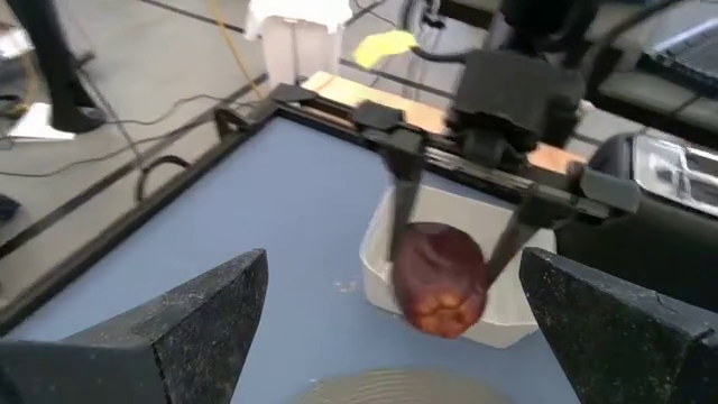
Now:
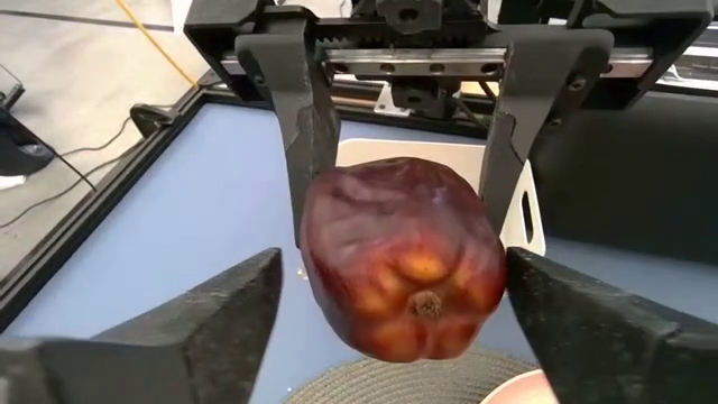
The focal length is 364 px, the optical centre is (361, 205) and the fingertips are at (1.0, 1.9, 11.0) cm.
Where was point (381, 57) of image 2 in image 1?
[459, 162]
